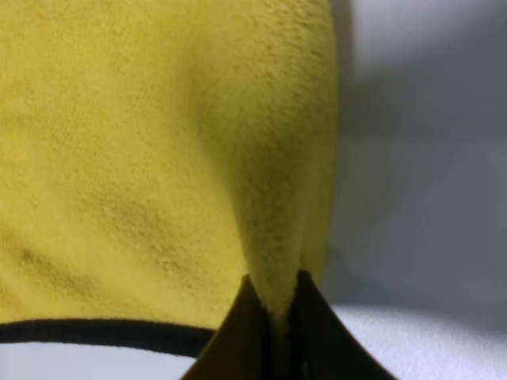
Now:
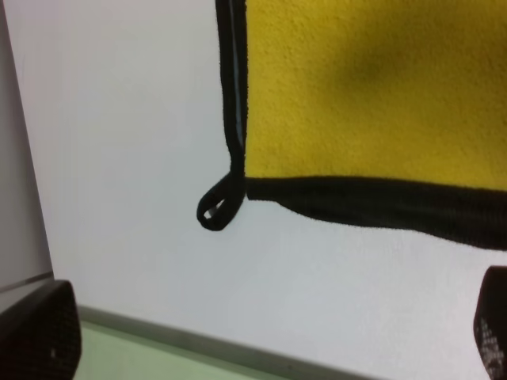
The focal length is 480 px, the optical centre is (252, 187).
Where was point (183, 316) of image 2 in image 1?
out of view
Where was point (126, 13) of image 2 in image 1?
out of view
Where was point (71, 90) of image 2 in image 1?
out of view
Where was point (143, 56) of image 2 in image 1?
out of view
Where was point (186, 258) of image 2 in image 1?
out of view
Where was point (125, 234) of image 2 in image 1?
out of view
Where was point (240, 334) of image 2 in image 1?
out of view
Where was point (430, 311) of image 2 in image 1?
out of view
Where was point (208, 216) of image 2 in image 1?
out of view
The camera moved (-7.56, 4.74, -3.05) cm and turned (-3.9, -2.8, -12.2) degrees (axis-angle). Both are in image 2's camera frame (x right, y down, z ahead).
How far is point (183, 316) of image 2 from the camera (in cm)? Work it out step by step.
Same point in image 1: out of view, so can't triangulate
Estimated depth ≈ 30.4 cm
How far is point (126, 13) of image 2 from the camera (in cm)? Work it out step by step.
Same point in image 1: out of view, so can't triangulate
Estimated depth ≈ 28.1 cm
